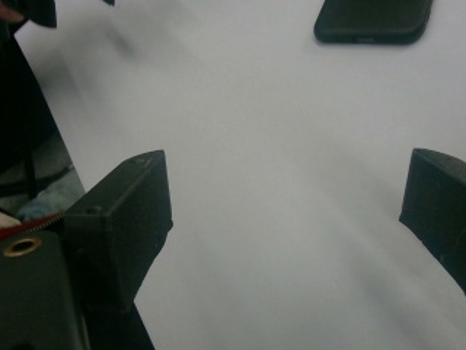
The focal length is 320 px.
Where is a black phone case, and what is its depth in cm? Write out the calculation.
Position in the image: (354, 21)
Opposite edges: (316, 21), (427, 21)
Span in the image = 427 - 316 = 111 px
Physical span ~ 7.6 cm
Depth = focal length * physical span / span in the image = 320 * 7.6 / 111 = 21.9 cm
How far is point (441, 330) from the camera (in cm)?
13.8
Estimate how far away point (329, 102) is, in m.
0.213
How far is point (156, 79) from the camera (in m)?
0.295
